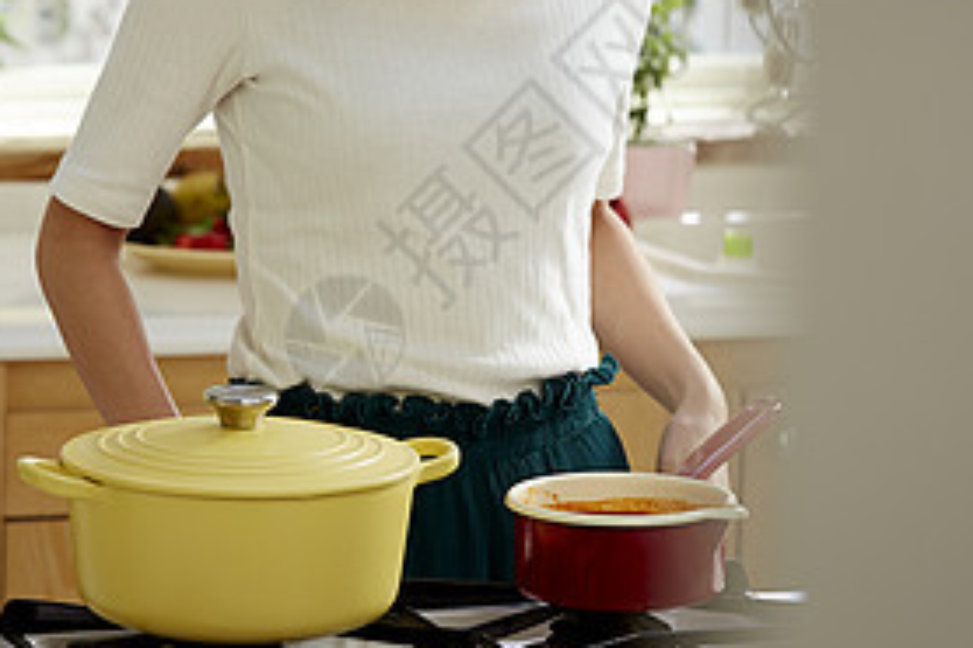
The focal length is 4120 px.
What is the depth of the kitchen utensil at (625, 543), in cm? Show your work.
Edges: (506, 508), (745, 509)
Actual size ≈ 15.5 cm
Apparent size = √((745 - 506)² + (509 - 508)²) = 239 px
Distance = focal length · actual size / apparent size = 4120 · 15.5 / 239 = 267.2 cm
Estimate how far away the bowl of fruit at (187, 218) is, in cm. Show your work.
Edges: (193, 172), (193, 278)
Actual size ≈ 13.8 cm
Apparent size = 278 - 172 = 106 px
Distance = focal length · actual size / apparent size = 4120 · 13.8 / 106 = 536.4 cm
